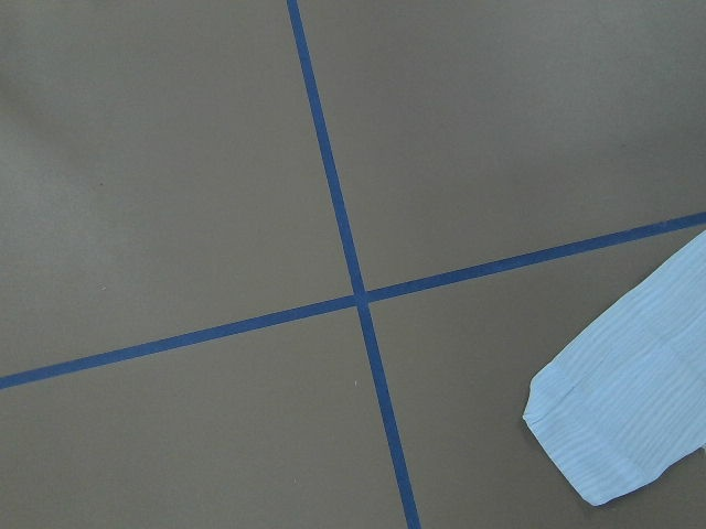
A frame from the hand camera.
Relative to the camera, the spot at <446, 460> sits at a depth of 16.1 inches.
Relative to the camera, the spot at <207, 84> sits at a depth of 19.4 inches.
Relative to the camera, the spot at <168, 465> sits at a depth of 16.6 inches.
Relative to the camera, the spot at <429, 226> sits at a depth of 17.7 inches.
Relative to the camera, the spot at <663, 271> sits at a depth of 16.8 inches.
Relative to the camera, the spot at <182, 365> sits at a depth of 17.2 inches.
